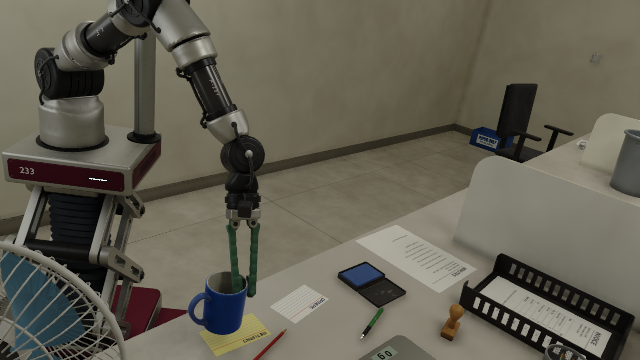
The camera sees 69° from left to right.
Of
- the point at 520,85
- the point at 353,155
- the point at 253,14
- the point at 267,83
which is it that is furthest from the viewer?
the point at 353,155

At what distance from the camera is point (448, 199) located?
1.809 metres

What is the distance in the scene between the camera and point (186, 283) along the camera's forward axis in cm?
227.2

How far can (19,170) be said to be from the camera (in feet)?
3.594

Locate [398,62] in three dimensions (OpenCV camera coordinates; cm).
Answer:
(75.9, -113.6, 449.4)

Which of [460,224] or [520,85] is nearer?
[460,224]

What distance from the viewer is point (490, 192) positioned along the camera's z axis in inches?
54.23

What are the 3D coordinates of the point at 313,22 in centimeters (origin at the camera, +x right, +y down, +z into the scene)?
(-4.8, -117.2, 346.0)

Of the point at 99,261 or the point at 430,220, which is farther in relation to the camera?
the point at 430,220

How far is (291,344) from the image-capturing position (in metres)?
0.954

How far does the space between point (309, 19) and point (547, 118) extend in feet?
10.556

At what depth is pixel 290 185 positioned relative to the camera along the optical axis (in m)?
3.556

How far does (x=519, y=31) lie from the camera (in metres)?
5.238

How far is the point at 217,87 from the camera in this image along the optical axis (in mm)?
862

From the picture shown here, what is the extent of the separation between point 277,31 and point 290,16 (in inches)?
5.95

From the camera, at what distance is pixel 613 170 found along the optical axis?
7.541 ft

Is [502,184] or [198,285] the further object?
[198,285]

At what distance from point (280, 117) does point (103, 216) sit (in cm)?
243.2

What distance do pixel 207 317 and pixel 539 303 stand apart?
0.872 metres

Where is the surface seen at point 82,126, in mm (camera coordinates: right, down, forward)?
(-579, -131, 1134)

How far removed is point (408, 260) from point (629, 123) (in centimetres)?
177.7

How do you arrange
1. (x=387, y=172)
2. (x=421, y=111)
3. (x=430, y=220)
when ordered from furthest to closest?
(x=421, y=111)
(x=387, y=172)
(x=430, y=220)

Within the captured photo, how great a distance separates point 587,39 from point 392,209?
3.102 meters
